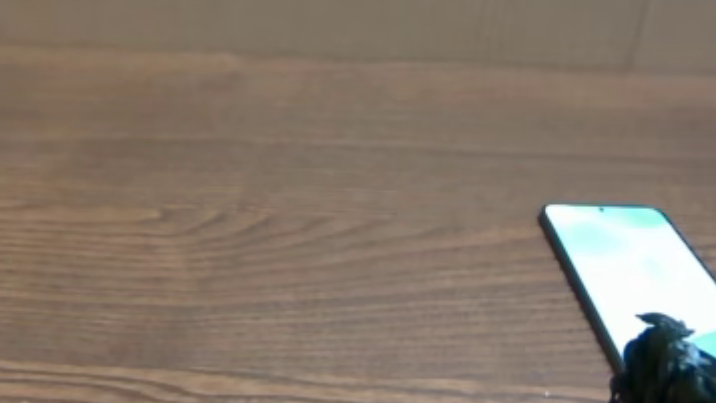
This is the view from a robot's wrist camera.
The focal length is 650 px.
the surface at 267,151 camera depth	46.2 centimetres
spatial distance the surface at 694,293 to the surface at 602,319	6.0 centimetres
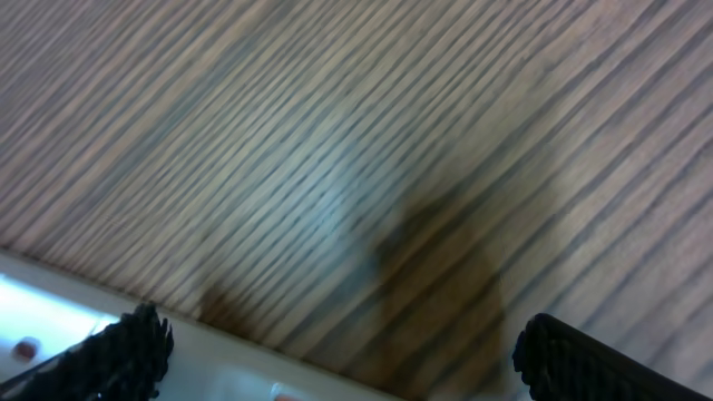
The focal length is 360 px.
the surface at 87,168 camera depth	12.5 centimetres
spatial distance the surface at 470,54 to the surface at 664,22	5.8 centimetres
